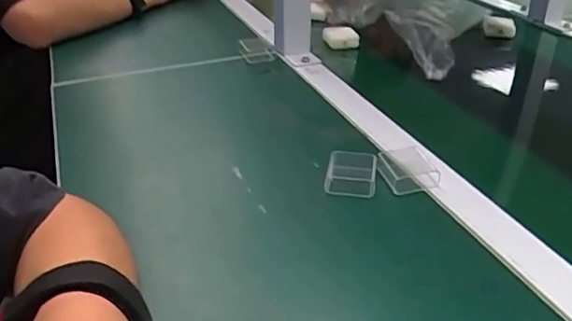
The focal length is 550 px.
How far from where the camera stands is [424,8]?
1331 mm

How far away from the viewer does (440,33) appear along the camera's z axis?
55.12 inches

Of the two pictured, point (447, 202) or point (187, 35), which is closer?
point (447, 202)

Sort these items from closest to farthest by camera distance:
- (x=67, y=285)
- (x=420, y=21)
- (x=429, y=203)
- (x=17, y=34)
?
1. (x=67, y=285)
2. (x=429, y=203)
3. (x=17, y=34)
4. (x=420, y=21)

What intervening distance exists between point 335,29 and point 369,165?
1.246 ft

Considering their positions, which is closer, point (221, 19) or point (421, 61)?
point (221, 19)

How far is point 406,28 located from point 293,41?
0.755 meters

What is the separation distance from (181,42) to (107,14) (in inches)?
6.61

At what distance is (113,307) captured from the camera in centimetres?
24.5

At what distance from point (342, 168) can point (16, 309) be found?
1.028ft

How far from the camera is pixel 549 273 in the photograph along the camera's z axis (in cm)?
40.4

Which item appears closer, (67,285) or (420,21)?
(67,285)

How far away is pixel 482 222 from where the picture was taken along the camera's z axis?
1.495ft

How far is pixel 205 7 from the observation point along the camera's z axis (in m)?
1.026

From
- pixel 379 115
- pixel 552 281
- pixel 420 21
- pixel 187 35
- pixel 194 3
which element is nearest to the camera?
pixel 552 281

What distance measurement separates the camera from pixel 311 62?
735 millimetres

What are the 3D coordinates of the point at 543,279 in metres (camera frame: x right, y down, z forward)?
(0.189, 0.088, 0.405)

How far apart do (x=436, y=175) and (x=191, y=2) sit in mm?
704

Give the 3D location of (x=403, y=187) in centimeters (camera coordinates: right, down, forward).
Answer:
(10.2, 2.3, 48.0)

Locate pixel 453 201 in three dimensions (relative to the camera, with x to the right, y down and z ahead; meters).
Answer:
(0.145, 0.035, 0.478)

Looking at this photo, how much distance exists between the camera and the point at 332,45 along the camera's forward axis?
32.98 inches

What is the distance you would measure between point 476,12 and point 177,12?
62.1cm

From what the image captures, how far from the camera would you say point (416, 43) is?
140.6 cm
